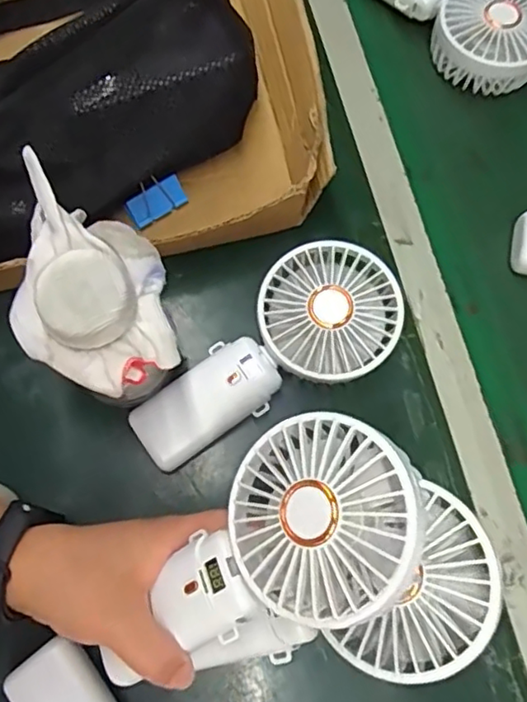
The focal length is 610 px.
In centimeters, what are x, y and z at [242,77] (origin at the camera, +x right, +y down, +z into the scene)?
(-1.6, -18.6, 40.0)

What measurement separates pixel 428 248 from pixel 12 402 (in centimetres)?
31.0

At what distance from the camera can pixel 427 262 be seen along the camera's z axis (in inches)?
17.39

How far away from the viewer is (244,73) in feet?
1.314

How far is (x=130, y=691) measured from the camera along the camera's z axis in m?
0.364

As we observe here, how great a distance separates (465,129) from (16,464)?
41.6 cm

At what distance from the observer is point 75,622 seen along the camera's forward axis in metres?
0.290

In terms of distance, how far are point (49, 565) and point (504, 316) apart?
13.39 inches

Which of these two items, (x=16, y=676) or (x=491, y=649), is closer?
(x=16, y=676)

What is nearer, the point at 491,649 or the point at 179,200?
the point at 491,649

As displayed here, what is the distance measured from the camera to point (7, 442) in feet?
1.287

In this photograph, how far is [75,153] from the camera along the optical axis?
0.382 meters

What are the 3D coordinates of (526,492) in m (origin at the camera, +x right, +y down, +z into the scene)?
(0.171, 0.091, 0.419)

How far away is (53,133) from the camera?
377 millimetres

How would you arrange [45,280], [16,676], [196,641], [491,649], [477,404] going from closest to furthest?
[45,280] → [196,641] → [16,676] → [491,649] → [477,404]

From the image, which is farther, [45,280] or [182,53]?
[182,53]

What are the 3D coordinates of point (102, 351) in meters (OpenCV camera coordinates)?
(-0.076, 0.000, 0.277)

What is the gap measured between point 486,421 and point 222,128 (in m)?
0.265

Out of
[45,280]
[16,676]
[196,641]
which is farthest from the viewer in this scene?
[16,676]

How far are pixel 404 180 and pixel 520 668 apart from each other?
322 millimetres

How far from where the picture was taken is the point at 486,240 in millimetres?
457

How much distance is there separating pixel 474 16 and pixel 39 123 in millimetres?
331

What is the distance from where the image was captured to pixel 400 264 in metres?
0.435
